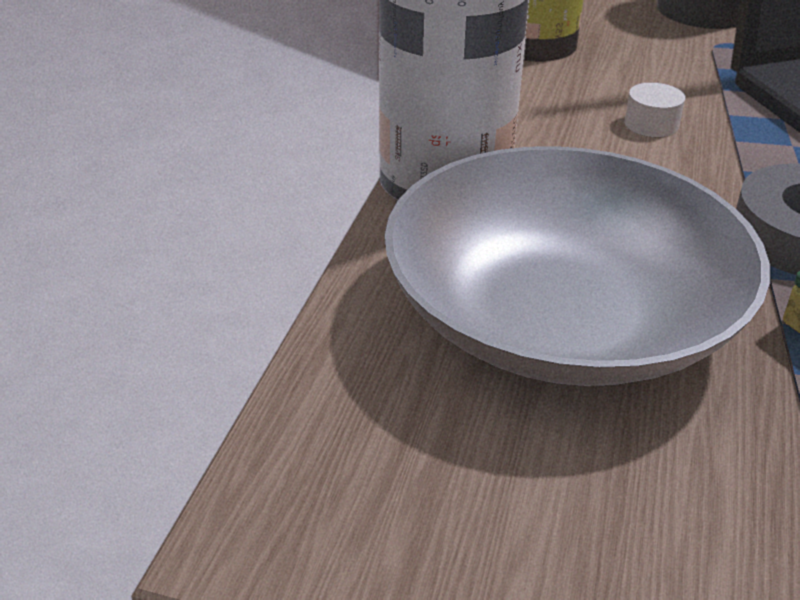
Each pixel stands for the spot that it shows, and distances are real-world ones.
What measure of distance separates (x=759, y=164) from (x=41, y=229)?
4.403 feet

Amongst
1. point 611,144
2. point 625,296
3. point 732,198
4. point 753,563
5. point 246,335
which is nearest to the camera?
point 753,563

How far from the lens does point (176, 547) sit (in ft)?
1.008

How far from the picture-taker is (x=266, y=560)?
304 millimetres

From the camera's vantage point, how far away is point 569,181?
44.0 cm

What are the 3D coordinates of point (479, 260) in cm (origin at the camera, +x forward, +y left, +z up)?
(42.2, -3.5, 1.7)

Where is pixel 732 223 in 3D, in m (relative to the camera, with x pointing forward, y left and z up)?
(0.396, -0.137, 0.032)

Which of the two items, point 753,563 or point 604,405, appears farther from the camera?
point 604,405

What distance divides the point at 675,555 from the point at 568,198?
18.5 centimetres

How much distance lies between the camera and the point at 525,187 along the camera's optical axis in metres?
0.440

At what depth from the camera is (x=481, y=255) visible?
42.4cm

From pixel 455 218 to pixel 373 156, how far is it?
4.549 feet

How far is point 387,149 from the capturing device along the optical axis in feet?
1.486

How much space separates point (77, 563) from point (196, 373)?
32.4 cm

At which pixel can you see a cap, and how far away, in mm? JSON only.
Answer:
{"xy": [654, 109], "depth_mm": 513}

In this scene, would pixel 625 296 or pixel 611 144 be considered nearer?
pixel 625 296

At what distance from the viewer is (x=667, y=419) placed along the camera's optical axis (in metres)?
0.355

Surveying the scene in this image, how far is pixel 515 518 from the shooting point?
31.8cm
